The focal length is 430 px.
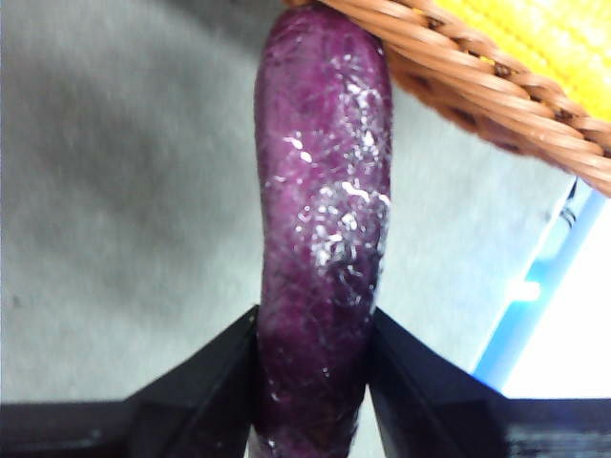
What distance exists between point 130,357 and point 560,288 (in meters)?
0.280

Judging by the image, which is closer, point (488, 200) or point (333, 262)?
point (333, 262)

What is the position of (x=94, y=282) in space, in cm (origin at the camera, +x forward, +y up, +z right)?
(25.3, -3.1, -12.7)

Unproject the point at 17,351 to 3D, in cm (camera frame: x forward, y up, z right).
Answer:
(24.5, -6.9, -16.6)

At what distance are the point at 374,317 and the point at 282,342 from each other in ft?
0.103

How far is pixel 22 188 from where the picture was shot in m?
0.251

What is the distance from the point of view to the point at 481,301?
0.285 meters

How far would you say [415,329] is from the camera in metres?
0.278

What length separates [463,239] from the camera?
0.286 meters

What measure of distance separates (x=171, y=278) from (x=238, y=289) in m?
0.040

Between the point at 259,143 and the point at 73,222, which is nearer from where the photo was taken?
the point at 259,143

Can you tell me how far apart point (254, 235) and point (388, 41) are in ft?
0.578

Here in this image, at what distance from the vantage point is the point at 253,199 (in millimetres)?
268

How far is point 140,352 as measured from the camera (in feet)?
0.832

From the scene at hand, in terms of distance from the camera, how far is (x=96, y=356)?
0.821 ft

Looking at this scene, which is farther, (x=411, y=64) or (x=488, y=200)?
(x=488, y=200)

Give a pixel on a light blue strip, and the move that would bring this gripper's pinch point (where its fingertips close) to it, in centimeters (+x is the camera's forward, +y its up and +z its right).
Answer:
(532, 320), offset (16.0, -3.4, 14.7)

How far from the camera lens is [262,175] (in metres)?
0.094
